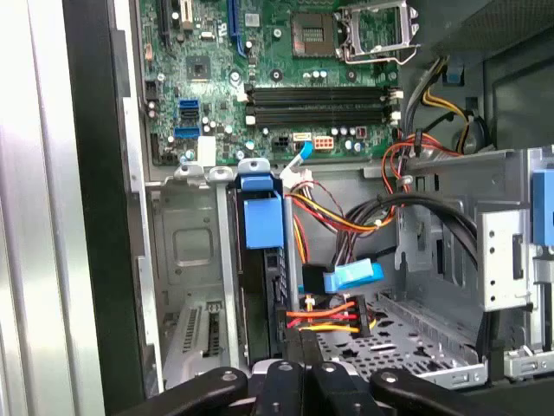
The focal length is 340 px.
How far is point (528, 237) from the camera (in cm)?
21.3
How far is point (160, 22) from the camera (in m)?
0.303
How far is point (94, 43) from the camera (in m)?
0.155
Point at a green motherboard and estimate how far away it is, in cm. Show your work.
Pixel: (212, 51)
Opposite edges: (144, 82), (396, 82)
Size in the image = 396 - 144 = 252 px
Physical size: about 24.4 cm
Depth = focal length * physical size / size in the image = 340 * 24.4 / 252 = 32.9 cm
